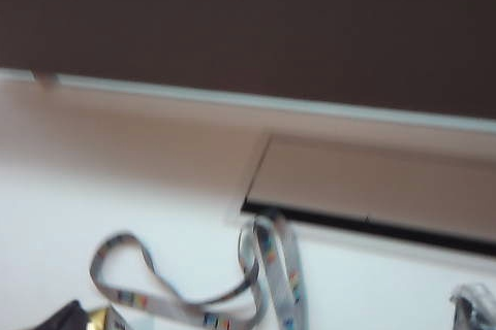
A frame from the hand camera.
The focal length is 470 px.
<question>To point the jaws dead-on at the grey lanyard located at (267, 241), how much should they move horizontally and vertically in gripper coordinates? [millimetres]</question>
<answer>The gripper should go 39 mm to the left and 223 mm down.</answer>
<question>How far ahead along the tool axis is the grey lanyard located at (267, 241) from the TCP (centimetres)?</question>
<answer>About 23.6 cm, forward only.</answer>
